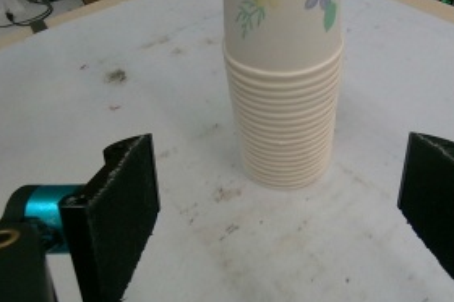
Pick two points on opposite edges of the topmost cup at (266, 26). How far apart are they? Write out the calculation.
Actual size: about 6.0 cm
Opposite edges: (226, 26), (339, 26)
Size in the image = 339 - 226 = 113 px
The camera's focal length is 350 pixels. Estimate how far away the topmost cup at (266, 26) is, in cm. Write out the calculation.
Depth = focal length * actual size / size in the image = 350 * 6.0 / 113 = 18.6 cm
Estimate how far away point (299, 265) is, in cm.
22.5
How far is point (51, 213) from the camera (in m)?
0.079
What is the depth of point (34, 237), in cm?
6.7
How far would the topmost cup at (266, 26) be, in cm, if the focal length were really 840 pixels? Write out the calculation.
Depth = focal length * actual size / size in the image = 840 * 6.0 / 113 = 44.6 cm
